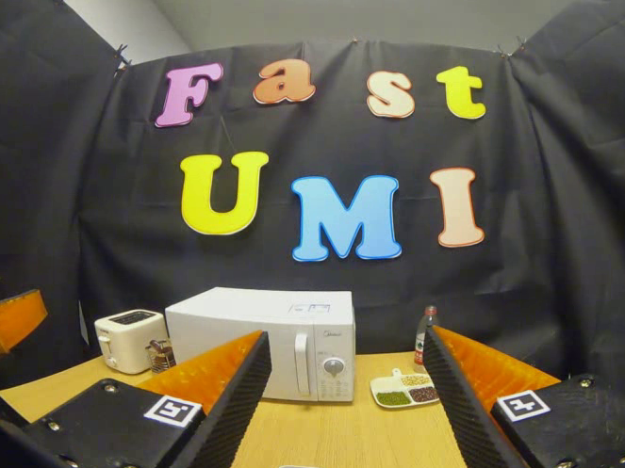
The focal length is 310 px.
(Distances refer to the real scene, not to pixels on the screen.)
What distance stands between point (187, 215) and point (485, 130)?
1.143m

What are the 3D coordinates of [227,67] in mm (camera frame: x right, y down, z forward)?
(-371, -761, 1030)

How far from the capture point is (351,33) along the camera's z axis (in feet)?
6.728

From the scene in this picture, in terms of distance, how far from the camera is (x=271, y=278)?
96.4cm

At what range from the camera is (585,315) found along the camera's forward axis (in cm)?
62.6

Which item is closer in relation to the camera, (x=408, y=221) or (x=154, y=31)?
(x=408, y=221)

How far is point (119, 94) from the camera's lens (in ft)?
3.365

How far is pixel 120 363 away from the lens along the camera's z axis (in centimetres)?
59.9

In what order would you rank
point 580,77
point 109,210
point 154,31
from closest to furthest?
point 580,77
point 109,210
point 154,31

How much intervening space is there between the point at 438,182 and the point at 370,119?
0.350 metres

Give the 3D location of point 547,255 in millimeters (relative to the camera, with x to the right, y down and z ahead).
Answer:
(811, 109, 821)

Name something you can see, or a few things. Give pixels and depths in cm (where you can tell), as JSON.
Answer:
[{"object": "white microwave", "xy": [282, 363], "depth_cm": 57.5}, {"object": "plastic bottle", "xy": [425, 323]}, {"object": "white toaster", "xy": [130, 338], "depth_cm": 62.8}, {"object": "white divided food tray", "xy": [403, 390], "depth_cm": 59.5}, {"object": "table", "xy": [358, 446]}]

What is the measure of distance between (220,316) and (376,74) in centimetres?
106.7

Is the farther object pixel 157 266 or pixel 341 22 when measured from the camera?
pixel 341 22

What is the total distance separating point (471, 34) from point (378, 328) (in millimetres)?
2699

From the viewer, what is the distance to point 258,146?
39.06 inches

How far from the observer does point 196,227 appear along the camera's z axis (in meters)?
0.984

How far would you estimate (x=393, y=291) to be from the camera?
929 millimetres
